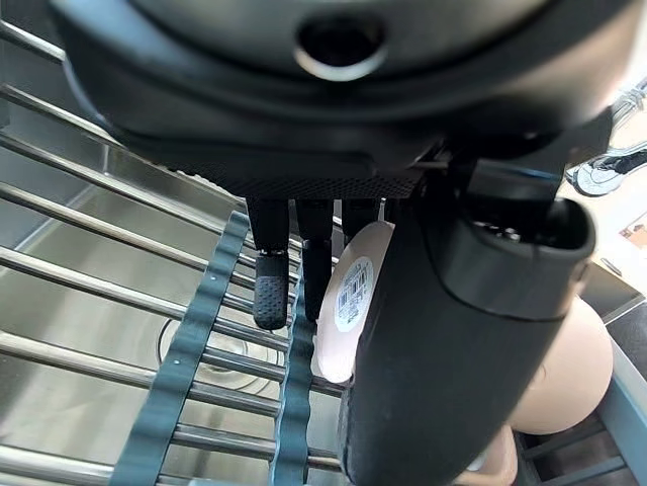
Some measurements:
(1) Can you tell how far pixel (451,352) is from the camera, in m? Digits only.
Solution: 0.063
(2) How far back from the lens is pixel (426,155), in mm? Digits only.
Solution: 60
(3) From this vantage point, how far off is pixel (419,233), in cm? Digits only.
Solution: 6.3
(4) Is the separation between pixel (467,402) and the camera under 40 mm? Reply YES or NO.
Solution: NO.
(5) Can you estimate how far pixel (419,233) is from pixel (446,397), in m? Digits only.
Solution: 0.037
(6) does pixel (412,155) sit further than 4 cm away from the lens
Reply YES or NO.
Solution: YES.
